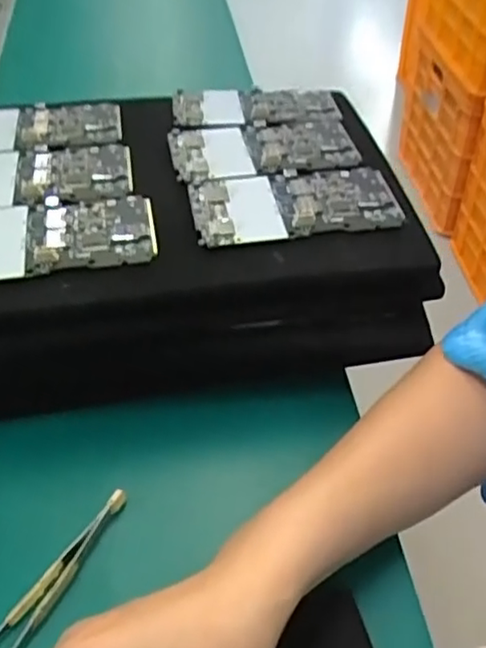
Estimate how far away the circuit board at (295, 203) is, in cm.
40.8
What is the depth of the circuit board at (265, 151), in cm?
45.6
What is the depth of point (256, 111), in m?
0.502
